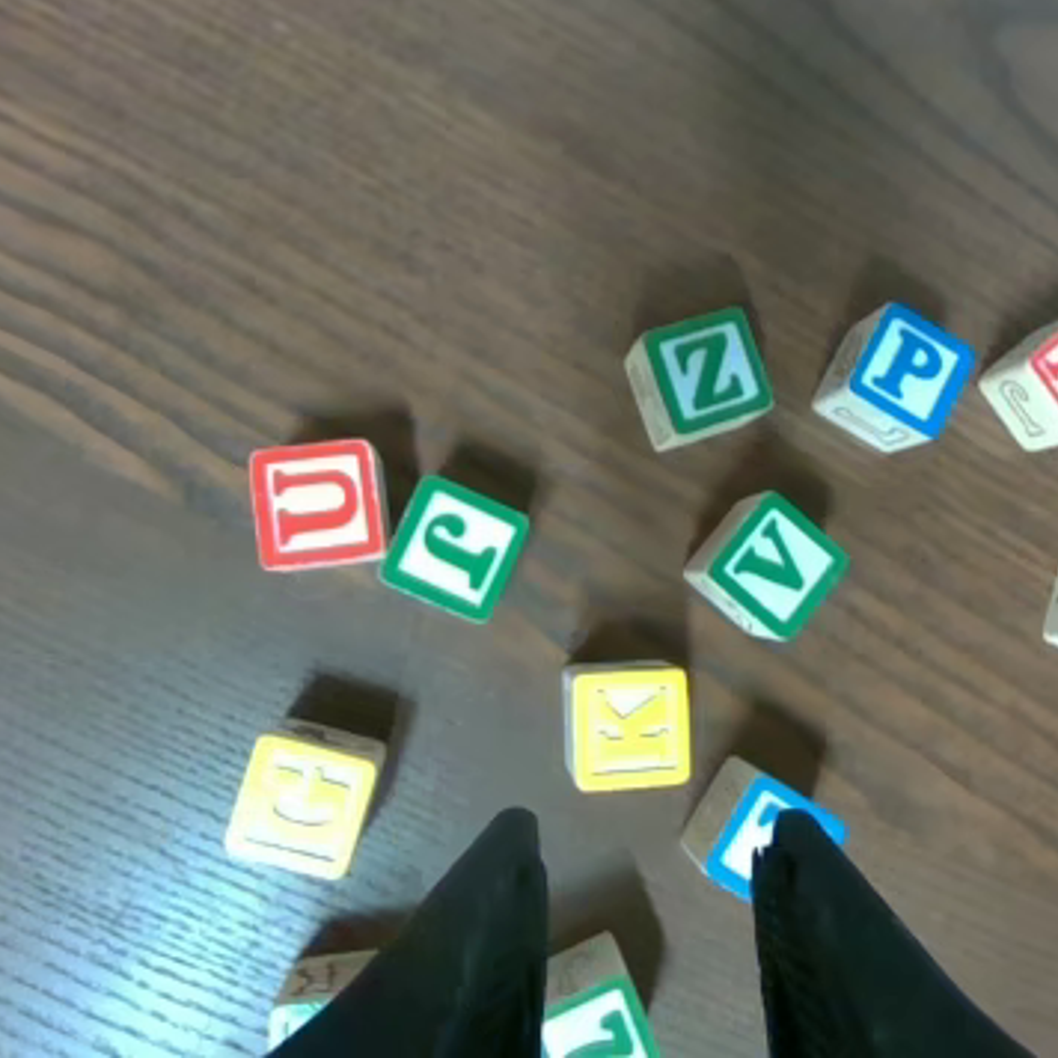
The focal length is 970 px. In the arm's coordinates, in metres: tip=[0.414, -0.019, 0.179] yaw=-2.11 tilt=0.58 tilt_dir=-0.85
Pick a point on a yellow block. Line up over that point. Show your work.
Yellow block: at (625, 702)
Going straight down, the gripper lands at: (510, 696)
Error right in the picture ≈ 0.028 m
Error up in the picture ≈ 0.000 m
Picture right, in the arm's axes = (cos(yaw), sin(yaw)) = (cos(-2.11), sin(-2.11)) = (-0.513, -0.858)
Picture up, in the arm's axes = (-sin(yaw), cos(yaw)) = (0.858, -0.513)
Move = error right * picture right + error up * picture up = 0.028 * (-0.513, -0.858) + 0.000 * (0.858, -0.513) = (-0.014, -0.024) m
Target = tip + move = (0.414, -0.019) + (-0.014, -0.024) = (0.400, -0.043) m
Length of the move = sqrt((-0.014)^2 + (-0.024)^2) = 0.028 m
Lined up already (within 0.02 m)? 0.028 >= 0.02, so no
